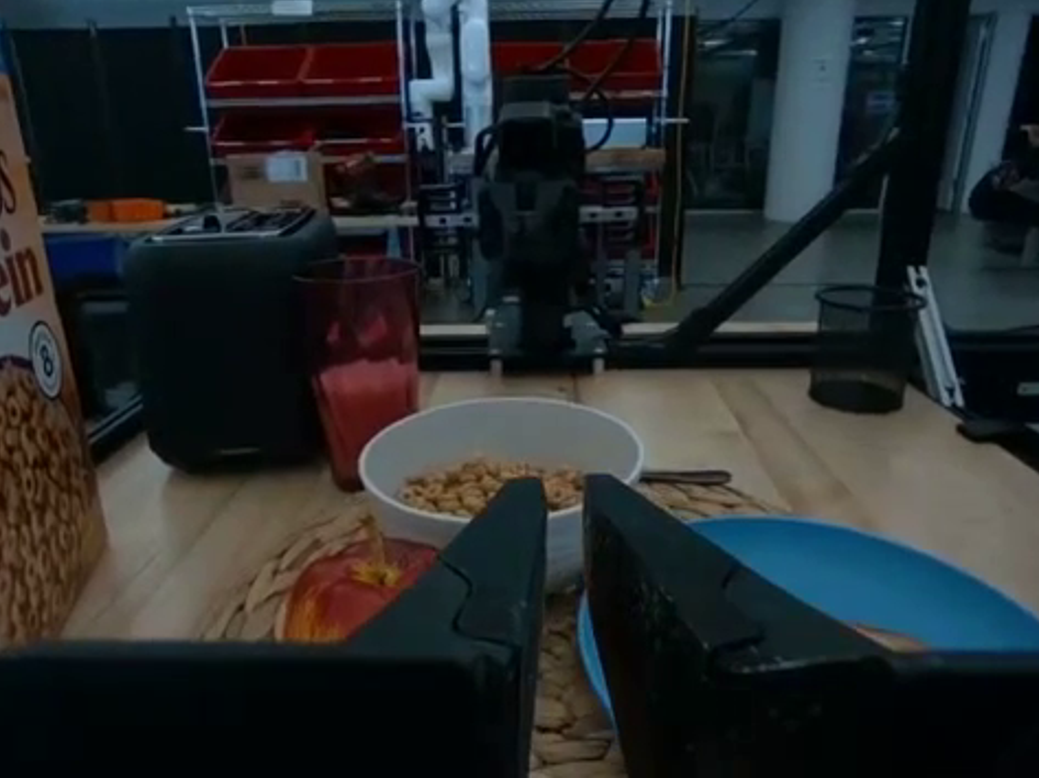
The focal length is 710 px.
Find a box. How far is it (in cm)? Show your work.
Location: (273, 181)
Edges: (229, 180), (324, 180)
Size in the image = 324 - 229 = 95 px
Actual size: about 37.2 cm
Distance from the camera = focal length * actual size / size in the image = 710 * 37.2 / 95 = 278.0 cm
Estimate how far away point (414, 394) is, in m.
0.52
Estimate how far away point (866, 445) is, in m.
0.58
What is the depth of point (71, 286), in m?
2.98
